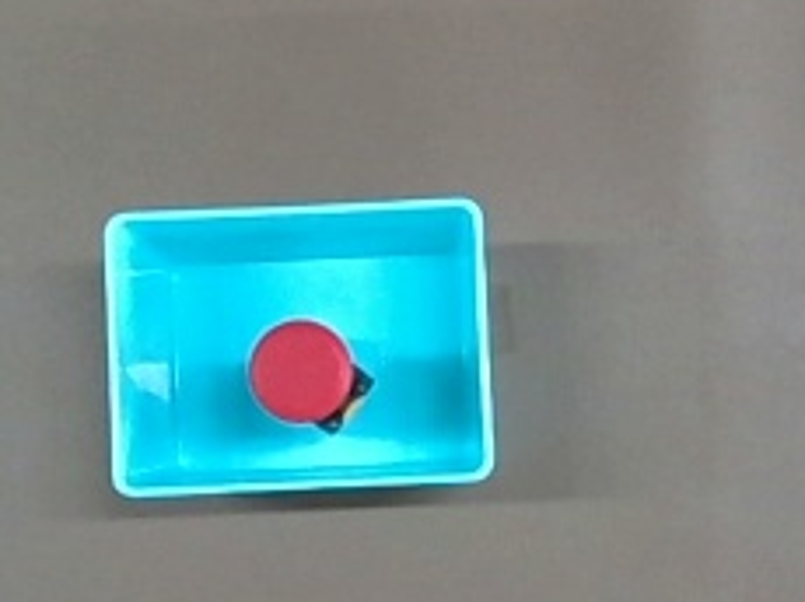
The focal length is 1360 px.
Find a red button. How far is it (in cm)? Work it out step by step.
Position in the image: (299, 372)
Edge pixels: (250, 371), (355, 371)
Size in the image = 355 - 250 = 105 px
Physical size ≈ 3.9 cm
Depth = focal length · physical size / size in the image = 1360 · 3.9 / 105 = 50.5 cm
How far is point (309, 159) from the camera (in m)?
0.59
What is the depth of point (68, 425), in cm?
58.4
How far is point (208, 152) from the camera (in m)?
0.59
